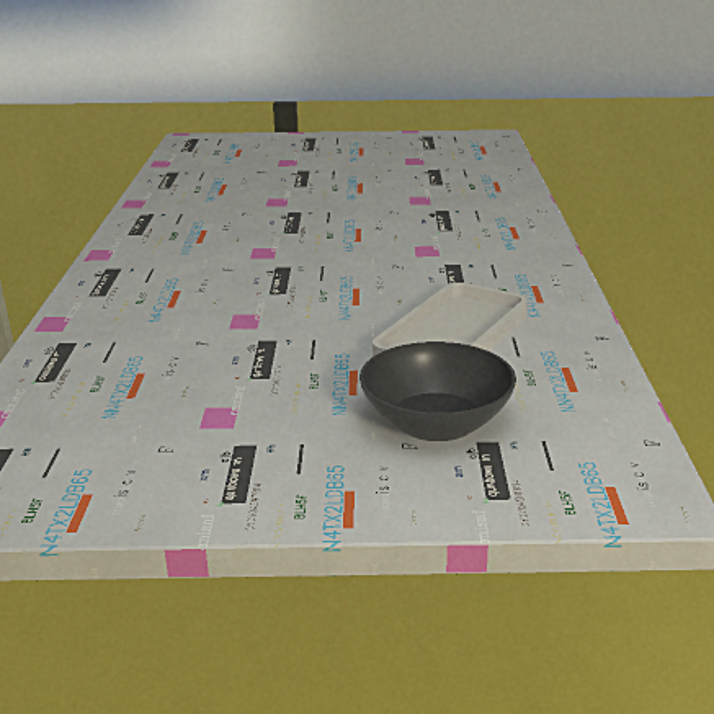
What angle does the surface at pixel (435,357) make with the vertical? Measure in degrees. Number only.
27

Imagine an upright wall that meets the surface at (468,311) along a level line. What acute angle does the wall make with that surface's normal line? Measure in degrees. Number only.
0

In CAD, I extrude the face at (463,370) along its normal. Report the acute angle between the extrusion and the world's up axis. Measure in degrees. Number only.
55

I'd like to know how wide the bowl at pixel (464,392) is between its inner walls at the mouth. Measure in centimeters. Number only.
12.8

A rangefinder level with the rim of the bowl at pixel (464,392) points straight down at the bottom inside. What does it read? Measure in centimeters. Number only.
3.8

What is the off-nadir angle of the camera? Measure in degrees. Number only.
63

